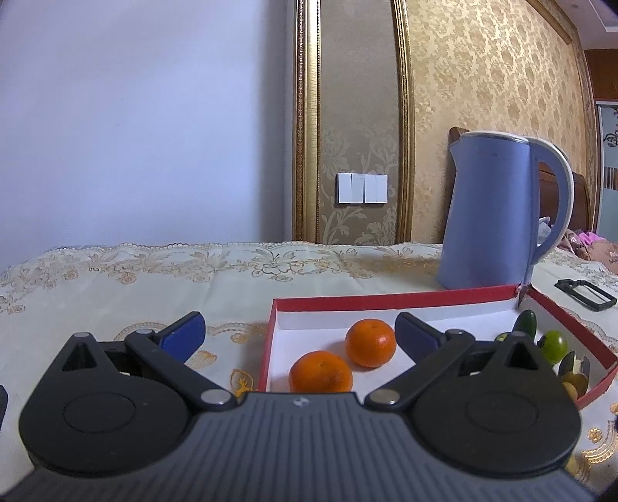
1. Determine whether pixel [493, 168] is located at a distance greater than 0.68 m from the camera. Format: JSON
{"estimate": false}
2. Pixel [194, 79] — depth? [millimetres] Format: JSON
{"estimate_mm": 728}
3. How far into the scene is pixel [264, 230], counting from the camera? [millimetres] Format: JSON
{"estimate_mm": 907}
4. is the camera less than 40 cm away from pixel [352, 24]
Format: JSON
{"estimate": false}
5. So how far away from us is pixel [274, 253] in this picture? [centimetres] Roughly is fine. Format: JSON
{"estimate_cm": 53}
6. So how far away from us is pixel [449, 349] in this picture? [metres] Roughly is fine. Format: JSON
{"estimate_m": 0.08}
